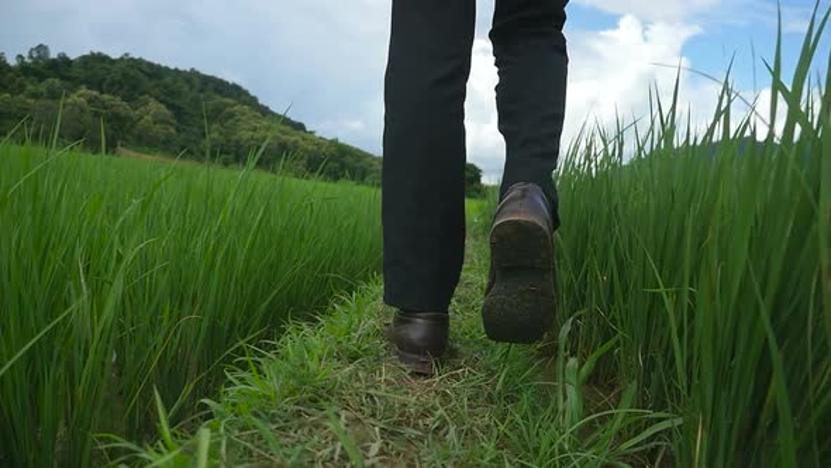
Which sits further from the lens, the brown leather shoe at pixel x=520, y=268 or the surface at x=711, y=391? brown leather shoe at pixel x=520, y=268
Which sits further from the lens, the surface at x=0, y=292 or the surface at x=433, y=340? surface at x=433, y=340
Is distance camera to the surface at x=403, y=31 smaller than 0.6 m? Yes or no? No
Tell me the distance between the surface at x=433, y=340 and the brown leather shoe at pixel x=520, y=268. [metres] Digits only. 0.2
